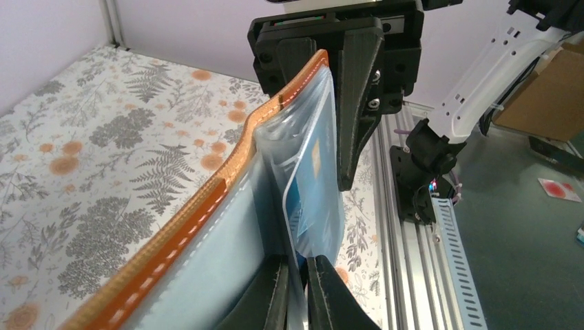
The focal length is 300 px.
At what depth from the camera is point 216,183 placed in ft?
0.228

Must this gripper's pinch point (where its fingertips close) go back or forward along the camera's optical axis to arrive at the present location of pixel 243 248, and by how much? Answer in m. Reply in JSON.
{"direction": "back", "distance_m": 0.019}

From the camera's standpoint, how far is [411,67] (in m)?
0.181

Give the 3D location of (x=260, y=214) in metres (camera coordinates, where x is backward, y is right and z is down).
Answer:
(-0.084, -0.009, 0.014)

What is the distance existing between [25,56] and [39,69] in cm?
3.8

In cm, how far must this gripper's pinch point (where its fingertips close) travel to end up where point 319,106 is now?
5.8

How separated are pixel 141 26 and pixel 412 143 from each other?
2.378 feet

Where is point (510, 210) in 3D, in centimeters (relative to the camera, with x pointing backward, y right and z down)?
(-62.4, 46.0, 9.7)

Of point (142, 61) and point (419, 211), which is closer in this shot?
point (419, 211)

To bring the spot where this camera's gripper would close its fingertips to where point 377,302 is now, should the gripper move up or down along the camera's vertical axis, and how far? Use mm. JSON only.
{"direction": "down", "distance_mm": 171}

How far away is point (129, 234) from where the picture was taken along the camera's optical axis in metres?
0.435

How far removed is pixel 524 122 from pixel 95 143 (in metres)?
1.044

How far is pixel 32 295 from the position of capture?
1.182 ft

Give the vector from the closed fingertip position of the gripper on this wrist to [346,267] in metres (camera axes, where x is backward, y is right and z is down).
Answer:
(-0.374, 0.083, 0.128)

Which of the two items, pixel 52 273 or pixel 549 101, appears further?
pixel 549 101

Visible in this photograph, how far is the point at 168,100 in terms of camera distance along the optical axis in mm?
649

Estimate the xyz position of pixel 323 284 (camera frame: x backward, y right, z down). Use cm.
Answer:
(-7.0, 0.7, 2.9)

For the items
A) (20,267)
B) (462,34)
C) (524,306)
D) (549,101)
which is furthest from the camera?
(549,101)

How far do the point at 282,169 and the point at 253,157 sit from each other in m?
0.011

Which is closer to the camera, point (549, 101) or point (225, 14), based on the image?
point (225, 14)

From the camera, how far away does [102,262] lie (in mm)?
402

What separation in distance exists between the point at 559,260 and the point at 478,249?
169mm

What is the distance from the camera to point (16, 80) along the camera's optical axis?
1.810 ft

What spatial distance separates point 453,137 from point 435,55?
1.184 feet

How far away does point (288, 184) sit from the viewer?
9.0cm

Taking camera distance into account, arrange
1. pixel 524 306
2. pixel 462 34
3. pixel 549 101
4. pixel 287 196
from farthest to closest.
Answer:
pixel 549 101
pixel 462 34
pixel 524 306
pixel 287 196

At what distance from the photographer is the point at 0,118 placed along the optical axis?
0.527m
